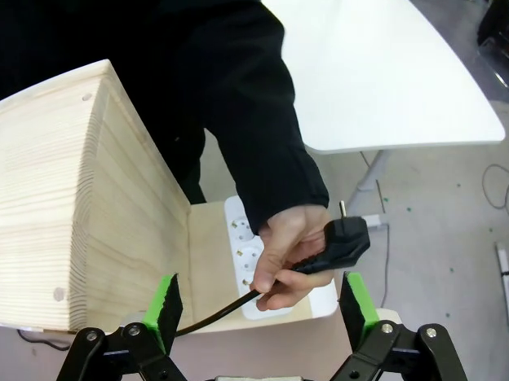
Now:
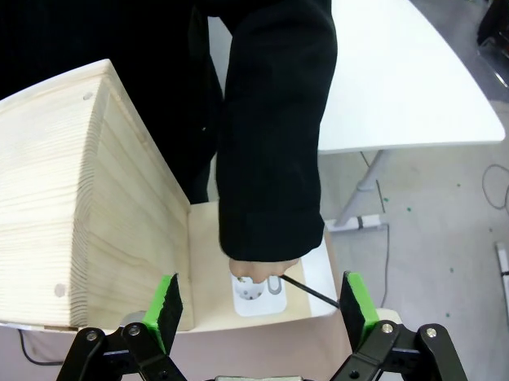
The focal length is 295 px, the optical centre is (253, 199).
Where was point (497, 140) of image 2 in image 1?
[497, 140]
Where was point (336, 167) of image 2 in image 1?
[336, 167]
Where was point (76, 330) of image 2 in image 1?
[75, 332]
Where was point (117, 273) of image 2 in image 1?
[117, 275]
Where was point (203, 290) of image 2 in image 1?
[203, 291]
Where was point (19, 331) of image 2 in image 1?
[19, 332]
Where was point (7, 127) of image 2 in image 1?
[6, 128]
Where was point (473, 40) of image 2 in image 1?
[473, 40]
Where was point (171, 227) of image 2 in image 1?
[171, 228]
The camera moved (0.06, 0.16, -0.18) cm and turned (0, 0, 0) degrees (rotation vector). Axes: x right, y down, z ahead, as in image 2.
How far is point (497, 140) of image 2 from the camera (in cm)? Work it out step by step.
Match in image 1: (497, 140)
Lens distortion: too large to triangulate
Depth by eye ≈ 57.4 cm
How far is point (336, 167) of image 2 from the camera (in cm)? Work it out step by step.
Match in image 1: (336, 167)
Lens distortion: small
Corrected for the turn = (336, 167) rotated by (0, 0, 0) degrees = (336, 167)
Parallax in x = 336 - 336 = 0 px, too small to triangulate
Depth by eye ≈ 159.1 cm
